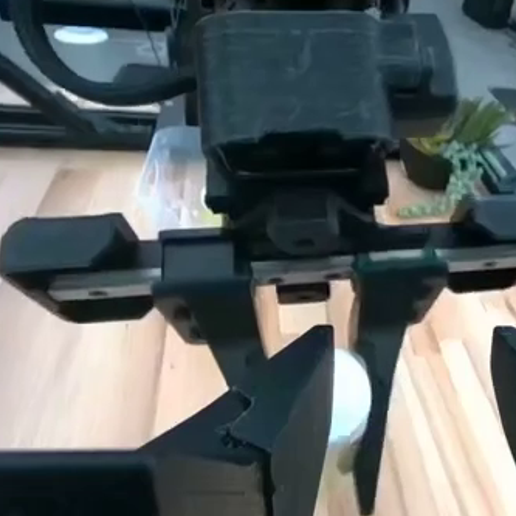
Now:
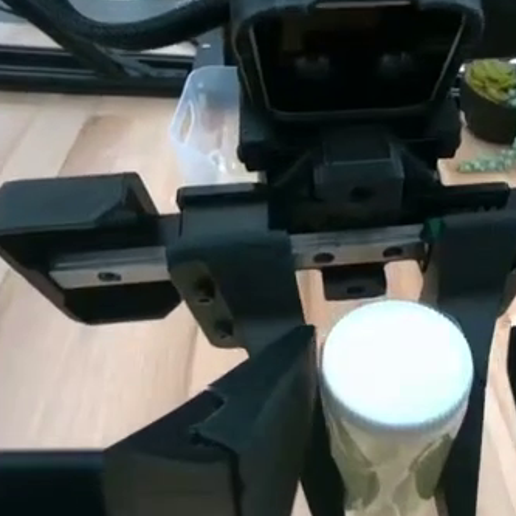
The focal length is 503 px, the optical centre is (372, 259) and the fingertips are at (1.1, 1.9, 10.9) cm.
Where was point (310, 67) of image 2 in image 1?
[263, 153]
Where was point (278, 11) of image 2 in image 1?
[237, 141]
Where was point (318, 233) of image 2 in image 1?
[273, 261]
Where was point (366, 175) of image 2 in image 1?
[307, 232]
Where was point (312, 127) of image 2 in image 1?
[266, 186]
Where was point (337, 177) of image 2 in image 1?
[284, 233]
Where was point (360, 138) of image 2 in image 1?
[304, 200]
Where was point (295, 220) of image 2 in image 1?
[254, 252]
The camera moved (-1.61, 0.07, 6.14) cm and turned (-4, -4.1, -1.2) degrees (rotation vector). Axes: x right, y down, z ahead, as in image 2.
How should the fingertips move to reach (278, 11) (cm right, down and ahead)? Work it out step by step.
In image 1: (237, 141)
Lens distortion: small
Without the rotation = (237, 141) rotated by (4, 4.1, 1.2) degrees = (276, 103)
Parallax in y = 103 - 11 = 92 px
Pixels from centre = 103 - 259 = -156 px
Depth = (focal length · move down - pixels from centre · move ahead) / parallax = (503 · 0.07 - (-156) · 6.14) / 92 = (35.21 - (-957.84)) / 92 = 993.05 / 92 = 10.8 cm
Right of the camera = (x - centre x) · depth / focal length = (278 - 372) · 10.8 / 503 = -2.0 cm
Down from the camera = (y - centre y) · depth / focal length = (11 - 259) · 10.8 / 503 = -5.3 cm
Offset = (right, down, depth) - fingertips = (-2.0, -5.3, 10.8) - (1.1, 1.9, 10.9) = (-3.1, -7.2, -0.1) cm
If I closed now, would that point be between the fingertips? no
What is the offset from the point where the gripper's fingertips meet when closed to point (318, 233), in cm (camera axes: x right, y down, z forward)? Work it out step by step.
In image 1: (273, 261)
Lens distortion: small
Without the rotation = (273, 261) rotated by (4, 4.1, 1.2) degrees = (310, 224)
Parallax in y = 224 - 233 = -9 px, too small to triangulate
Depth by eye ≈ 14.8 cm
Right of the camera = (x - centre x) · depth / focal length = (318 - 372) · 14.8 / 503 = -1.6 cm
Down from the camera = (y - centre y) · depth / focal length = (233 - 259) · 14.8 / 503 = -0.8 cm
Offset = (right, down, depth) - fingertips = (-1.6, -0.8, 14.8) - (1.1, 1.9, 10.9) = (-2.7, -2.7, 3.9) cm
If I closed now, would that point be between the fingertips? no
